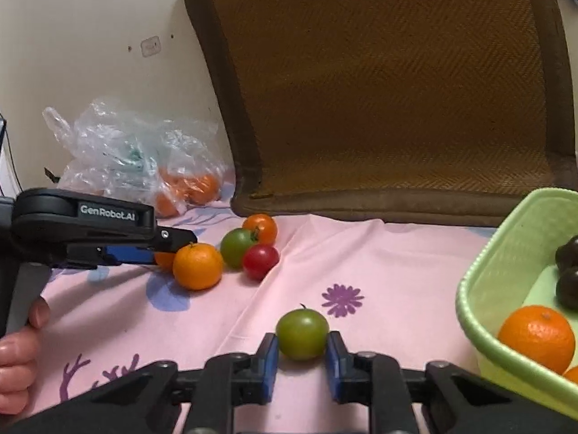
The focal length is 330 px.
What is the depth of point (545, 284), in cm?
17.4
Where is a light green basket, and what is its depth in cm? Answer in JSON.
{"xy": [511, 272], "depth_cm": 15.0}
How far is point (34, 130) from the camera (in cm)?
48.2
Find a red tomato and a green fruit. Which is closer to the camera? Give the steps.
Red tomato: at (261, 258), depth ≈ 22.6 cm
Green fruit: at (301, 331), depth ≈ 14.7 cm
Compare the depths: 14.7 < 22.6
Closer to the camera: green fruit
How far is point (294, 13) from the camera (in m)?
0.27
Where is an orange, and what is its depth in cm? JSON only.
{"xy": [536, 331], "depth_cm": 11.4}
